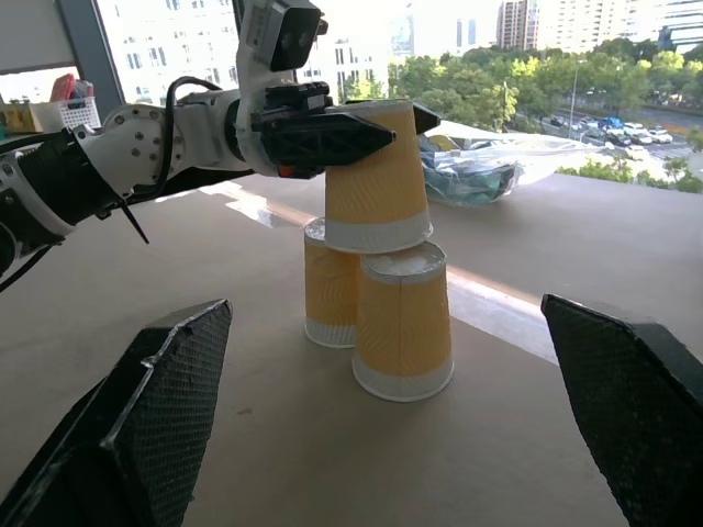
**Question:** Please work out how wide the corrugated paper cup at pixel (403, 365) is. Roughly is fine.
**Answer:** approx. 6 cm

